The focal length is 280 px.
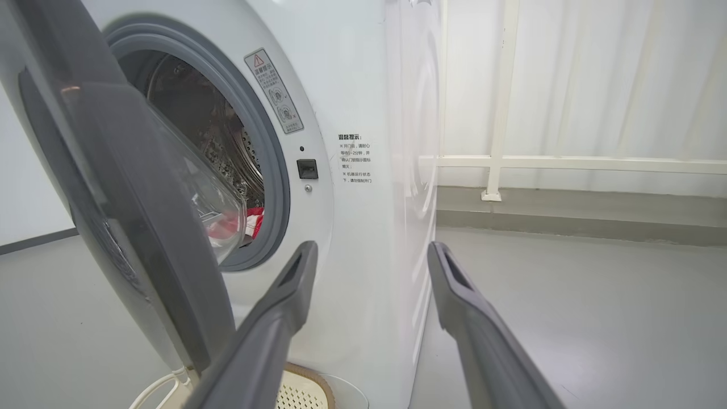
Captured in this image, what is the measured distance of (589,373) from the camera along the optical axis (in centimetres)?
50.4

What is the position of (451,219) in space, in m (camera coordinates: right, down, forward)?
(0.328, 0.059, 1.009)

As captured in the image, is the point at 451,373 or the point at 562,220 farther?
the point at 562,220

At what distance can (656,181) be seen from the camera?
0.916 metres

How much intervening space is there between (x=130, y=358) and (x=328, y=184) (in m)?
0.749

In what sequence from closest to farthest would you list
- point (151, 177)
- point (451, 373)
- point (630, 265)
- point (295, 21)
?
point (151, 177) → point (295, 21) → point (451, 373) → point (630, 265)

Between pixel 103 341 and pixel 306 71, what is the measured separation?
0.924 meters

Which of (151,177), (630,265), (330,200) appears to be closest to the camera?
(151,177)

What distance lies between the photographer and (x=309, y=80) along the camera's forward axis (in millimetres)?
241

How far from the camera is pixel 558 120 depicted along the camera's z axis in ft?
3.041

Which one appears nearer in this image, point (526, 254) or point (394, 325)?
point (394, 325)

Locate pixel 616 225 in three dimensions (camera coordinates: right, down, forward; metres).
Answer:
(0.805, 0.070, 0.842)

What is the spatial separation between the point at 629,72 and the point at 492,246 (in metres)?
0.684

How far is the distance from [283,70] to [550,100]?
38.91 inches

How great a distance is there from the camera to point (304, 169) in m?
0.302

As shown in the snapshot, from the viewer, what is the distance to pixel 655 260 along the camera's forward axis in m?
0.748

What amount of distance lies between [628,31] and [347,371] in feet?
3.849

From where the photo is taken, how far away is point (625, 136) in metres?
0.871

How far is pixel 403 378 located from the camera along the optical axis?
389mm

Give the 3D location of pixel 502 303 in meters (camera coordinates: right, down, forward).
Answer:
(0.355, 0.251, 0.689)

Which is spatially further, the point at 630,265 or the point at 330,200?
the point at 630,265

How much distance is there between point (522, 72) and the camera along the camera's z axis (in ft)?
2.976

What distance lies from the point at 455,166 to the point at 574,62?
48.2 cm
